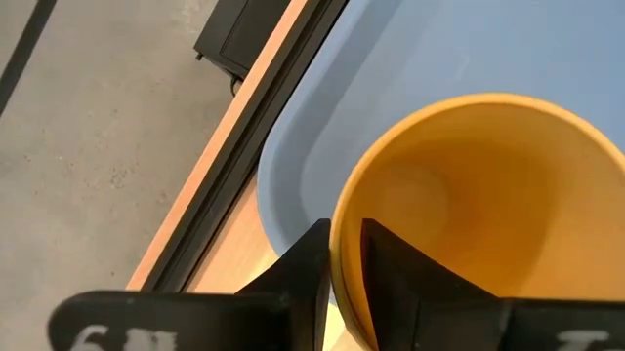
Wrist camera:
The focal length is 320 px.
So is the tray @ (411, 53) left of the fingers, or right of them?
Right
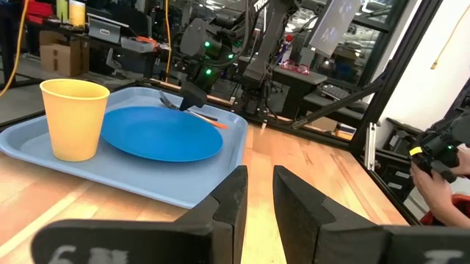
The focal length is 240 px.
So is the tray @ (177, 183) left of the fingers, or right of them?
Left
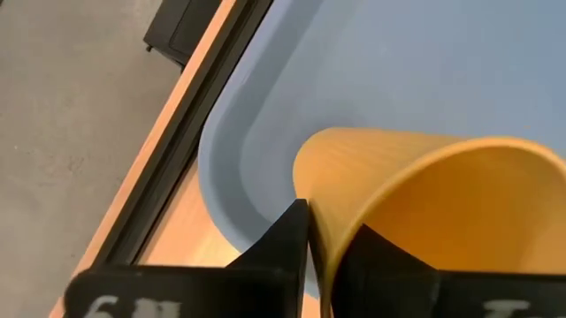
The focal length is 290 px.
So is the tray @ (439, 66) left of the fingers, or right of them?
Right
